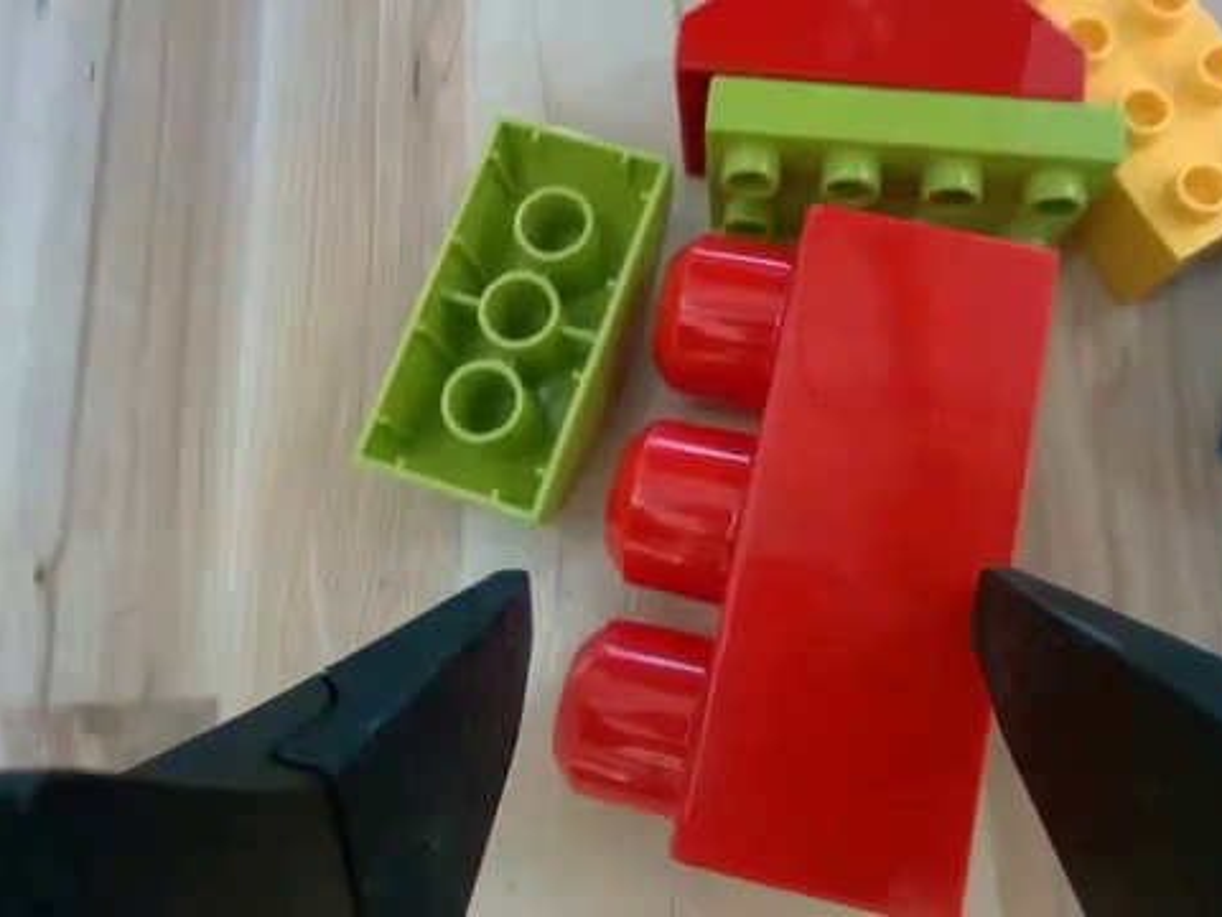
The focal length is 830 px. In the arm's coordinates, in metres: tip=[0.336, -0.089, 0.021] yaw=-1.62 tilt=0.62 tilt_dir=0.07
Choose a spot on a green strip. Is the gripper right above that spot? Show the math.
Green strip: at (915, 156)
Where the gripper would land: (766, 612)
Offset right in the image ~ 0.025 m
Offset up in the image ~ 0.069 m
Image right, in the arm's axes = (cos(yaw), sin(yaw)) = (cos(-1.62), sin(-1.62)) = (-0.049, -0.999)
Image up, in the arm's axes = (-sin(yaw), cos(yaw)) = (0.999, -0.049)
Move = offset right * image right + offset up * image up = 0.025 * (-0.049, -0.999) + 0.069 * (0.999, -0.049) = (0.068, -0.028) m
Target = tip + move = (0.336, -0.089) + (0.068, -0.028) = (0.404, -0.117) m
Length of the move = sqrt(0.068**2 + (-0.028)**2) = 0.074 m
Lined up (within 0.02 m)? 0.074 >= 0.02, so no
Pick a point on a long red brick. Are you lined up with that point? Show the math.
Long red brick: at (851, 561)
Where the gripper would land: (766, 612)
Offset right in the image ~ 0.013 m
Offset up in the image ~ 0.007 m
Image right, in the arm's axes = (cos(yaw), sin(yaw)) = (cos(-1.62), sin(-1.62)) = (-0.049, -0.999)
Image up, in the arm's axes = (-sin(yaw), cos(yaw)) = (0.999, -0.049)
Move = offset right * image right + offset up * image up = 0.013 * (-0.049, -0.999) + 0.007 * (0.999, -0.049) = (0.006, -0.013) m
Target = tip + move = (0.336, -0.089) + (0.006, -0.013) = (0.342, -0.102) m
Length of the move = sqrt(0.006**2 + (-0.013)**2) = 0.014 m
Lined up (within 0.02 m)? 0.014 < 0.02, so yes
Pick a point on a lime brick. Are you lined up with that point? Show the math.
Lime brick: at (515, 322)
Where the gripper would land: (766, 612)
Offset right in the image ~ -0.040 m
Offset up in the image ~ 0.049 m
Image right, in the arm's axes = (cos(yaw), sin(yaw)) = (cos(-1.62), sin(-1.62)) = (-0.049, -0.999)
Image up, in the arm's axes = (-sin(yaw), cos(yaw)) = (0.999, -0.049)
Move = offset right * image right + offset up * image up = -0.040 * (-0.049, -0.999) + 0.049 * (0.999, -0.049) = (0.051, 0.038) m
Target = tip + move = (0.336, -0.089) + (0.051, 0.038) = (0.387, -0.051) m
Length of the move = sqrt(0.051**2 + 0.038**2) = 0.064 m
Lined up (within 0.02 m)? 0.064 >= 0.02, so no
